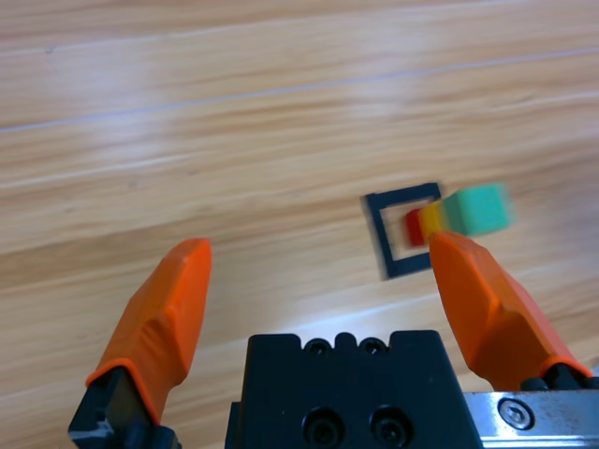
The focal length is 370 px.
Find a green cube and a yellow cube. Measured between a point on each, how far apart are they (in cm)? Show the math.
Green cube: pixel (479, 210), depth ≈ 32.0 cm
Yellow cube: pixel (431, 217), depth ≈ 37.5 cm
Offset in the image plane ≈ 2.3 cm
Depth offset = 37.5 − 32.0 = 5.5 cm
Distance = √(offset in the image plane² + depth offset²) = √(2.3² + 5.5²) = 6.0 cm
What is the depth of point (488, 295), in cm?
10.3
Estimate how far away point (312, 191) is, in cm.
43.4
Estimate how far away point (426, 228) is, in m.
0.393
